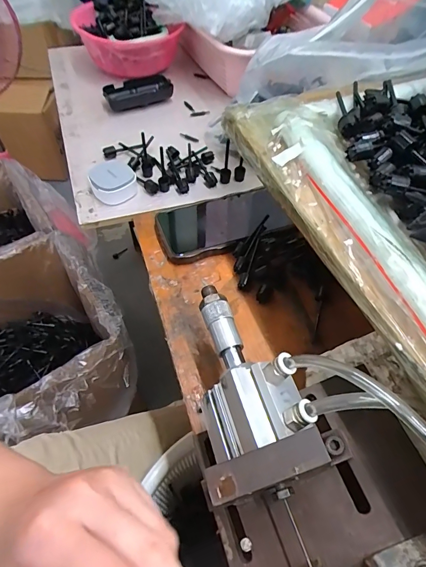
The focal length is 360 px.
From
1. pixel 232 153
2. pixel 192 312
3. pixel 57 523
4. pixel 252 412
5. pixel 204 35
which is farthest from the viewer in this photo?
pixel 204 35

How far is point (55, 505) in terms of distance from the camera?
165 millimetres

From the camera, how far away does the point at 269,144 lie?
30.9 centimetres

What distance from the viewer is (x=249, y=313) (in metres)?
0.376

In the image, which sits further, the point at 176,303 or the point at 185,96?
the point at 185,96

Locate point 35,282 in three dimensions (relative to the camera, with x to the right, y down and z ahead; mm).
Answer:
(-403, -2, 823)

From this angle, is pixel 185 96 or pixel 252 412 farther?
pixel 185 96

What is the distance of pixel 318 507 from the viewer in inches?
9.59

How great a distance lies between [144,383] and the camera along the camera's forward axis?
144.0 centimetres

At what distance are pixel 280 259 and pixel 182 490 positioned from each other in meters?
0.368

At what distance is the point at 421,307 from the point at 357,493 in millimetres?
136

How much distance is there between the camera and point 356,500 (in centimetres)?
24.2

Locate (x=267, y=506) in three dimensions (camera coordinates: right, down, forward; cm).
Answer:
(3.8, 15.6, 25.3)

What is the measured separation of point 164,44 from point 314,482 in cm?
63.7

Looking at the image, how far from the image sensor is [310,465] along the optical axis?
0.198 m

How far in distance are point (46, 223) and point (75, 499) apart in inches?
29.39

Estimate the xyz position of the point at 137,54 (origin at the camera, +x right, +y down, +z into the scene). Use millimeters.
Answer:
(-118, -357, 562)

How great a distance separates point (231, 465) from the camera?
0.681 ft

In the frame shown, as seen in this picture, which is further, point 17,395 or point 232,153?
point 17,395

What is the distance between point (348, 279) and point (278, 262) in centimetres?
16.9

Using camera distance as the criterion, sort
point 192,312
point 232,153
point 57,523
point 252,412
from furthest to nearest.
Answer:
point 232,153 → point 192,312 → point 252,412 → point 57,523

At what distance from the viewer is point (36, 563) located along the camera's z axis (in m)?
0.149

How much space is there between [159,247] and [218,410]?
0.223m
